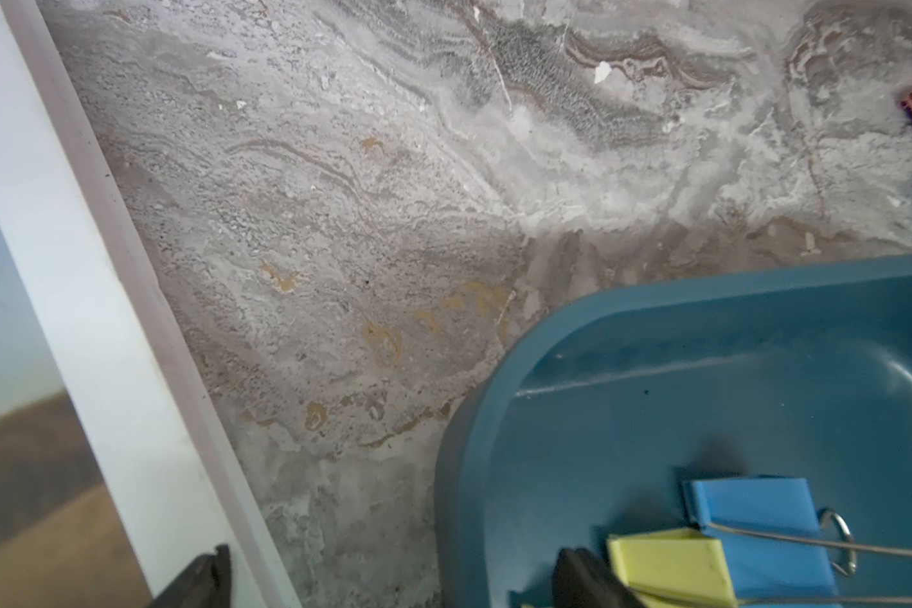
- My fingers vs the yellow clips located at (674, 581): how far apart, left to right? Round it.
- 3 inches to the right
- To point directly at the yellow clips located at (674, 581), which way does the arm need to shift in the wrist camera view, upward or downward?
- Down
